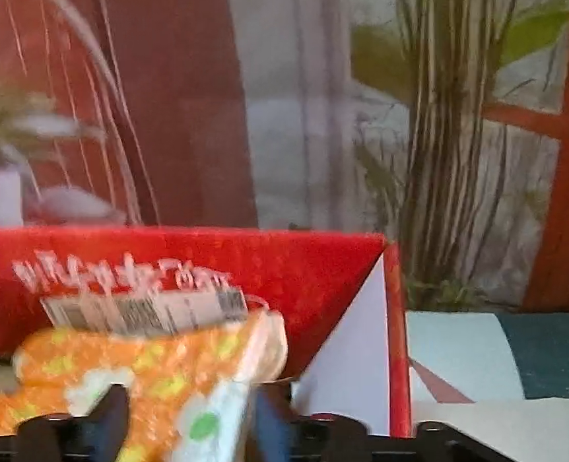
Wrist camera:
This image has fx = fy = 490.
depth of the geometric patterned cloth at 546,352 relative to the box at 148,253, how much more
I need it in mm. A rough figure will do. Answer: 85mm
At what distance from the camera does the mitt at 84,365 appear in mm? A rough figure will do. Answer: 247mm
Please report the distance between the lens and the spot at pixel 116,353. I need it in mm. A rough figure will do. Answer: 252mm
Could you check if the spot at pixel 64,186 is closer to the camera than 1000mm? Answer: yes
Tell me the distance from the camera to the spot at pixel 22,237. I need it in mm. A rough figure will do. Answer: 258mm
